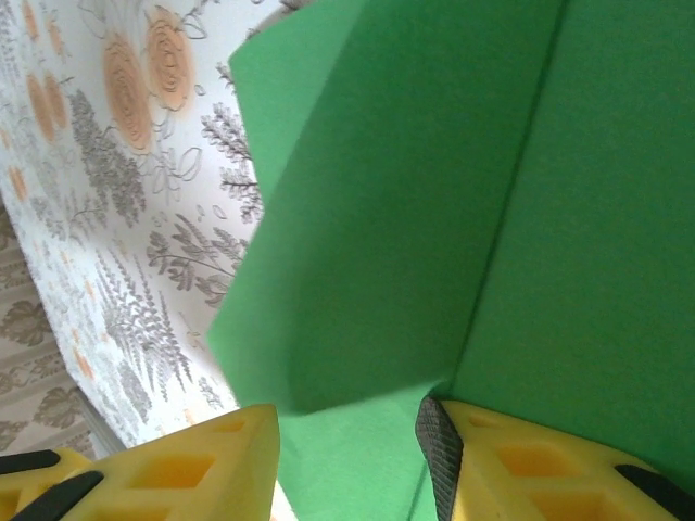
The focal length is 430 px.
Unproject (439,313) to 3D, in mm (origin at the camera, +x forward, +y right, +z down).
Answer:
(83, 17, 10)

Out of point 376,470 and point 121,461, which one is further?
point 376,470

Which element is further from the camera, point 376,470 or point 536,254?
point 376,470

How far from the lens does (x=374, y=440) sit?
107 millimetres

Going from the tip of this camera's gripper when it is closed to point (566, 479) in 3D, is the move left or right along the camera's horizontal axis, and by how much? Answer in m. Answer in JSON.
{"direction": "right", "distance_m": 0.030}

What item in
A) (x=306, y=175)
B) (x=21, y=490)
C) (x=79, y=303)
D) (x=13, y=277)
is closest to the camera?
(x=306, y=175)

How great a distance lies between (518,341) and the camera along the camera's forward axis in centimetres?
7.4

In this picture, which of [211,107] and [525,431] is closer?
[525,431]

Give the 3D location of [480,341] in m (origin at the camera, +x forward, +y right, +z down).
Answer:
(0.080, 0.024, 0.015)

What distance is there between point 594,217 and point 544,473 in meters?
0.043

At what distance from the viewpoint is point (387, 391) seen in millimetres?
98

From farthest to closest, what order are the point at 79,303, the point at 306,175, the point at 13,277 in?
1. the point at 13,277
2. the point at 79,303
3. the point at 306,175

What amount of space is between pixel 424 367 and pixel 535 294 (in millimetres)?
31

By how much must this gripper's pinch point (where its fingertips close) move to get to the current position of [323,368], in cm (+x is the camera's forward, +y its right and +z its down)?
(1.1, -0.8, -0.9)

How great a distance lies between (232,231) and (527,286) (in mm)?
94

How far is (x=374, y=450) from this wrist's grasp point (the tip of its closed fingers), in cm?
2.1

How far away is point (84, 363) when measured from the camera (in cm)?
46.5

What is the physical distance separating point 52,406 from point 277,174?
0.715 metres

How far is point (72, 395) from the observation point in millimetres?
641

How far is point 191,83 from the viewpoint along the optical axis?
125mm

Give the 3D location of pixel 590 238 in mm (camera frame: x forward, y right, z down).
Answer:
(61, 35, -3)

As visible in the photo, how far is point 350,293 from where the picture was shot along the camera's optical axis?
93 mm

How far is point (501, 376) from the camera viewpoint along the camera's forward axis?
0.258 feet

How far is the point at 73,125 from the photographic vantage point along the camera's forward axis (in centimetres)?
22.3

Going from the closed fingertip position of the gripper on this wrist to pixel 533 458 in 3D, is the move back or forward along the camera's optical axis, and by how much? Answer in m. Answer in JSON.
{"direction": "back", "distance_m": 0.022}

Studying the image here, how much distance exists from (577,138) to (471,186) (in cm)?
1.7

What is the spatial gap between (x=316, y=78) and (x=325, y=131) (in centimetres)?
1.0
